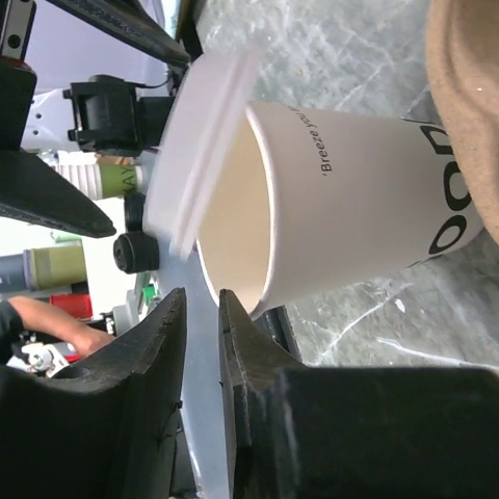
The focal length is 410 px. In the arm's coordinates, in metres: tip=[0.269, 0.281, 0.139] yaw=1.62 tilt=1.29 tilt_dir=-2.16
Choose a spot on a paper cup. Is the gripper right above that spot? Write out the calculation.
Paper cup: at (330, 200)
Spot straight below the gripper: (461, 263)
Error right in the picture ≈ 0.023 m (measured in the arm's xy plane; from this camera angle, the point appears left of the landing spot)
Error up in the picture ≈ 0.038 m
Picture right, in the arm's axes = (cos(yaw), sin(yaw)) = (cos(1.62), sin(1.62)) = (-0.049, 0.999)
Picture up, in the arm's axes = (-sin(yaw), cos(yaw)) = (-0.999, -0.049)
Move = error right · picture right + error up · picture up = 0.023 · (-0.049, 0.999) + 0.038 · (-0.999, -0.049) = (-0.039, 0.021) m
Goal = tip + move = (0.269, 0.281) + (-0.039, 0.021) = (0.230, 0.302) m
Length of the move = √((-0.039)² + 0.021²) = 0.044 m
Lined up (within 0.02 m)? 0.044 ≥ 0.02, so no
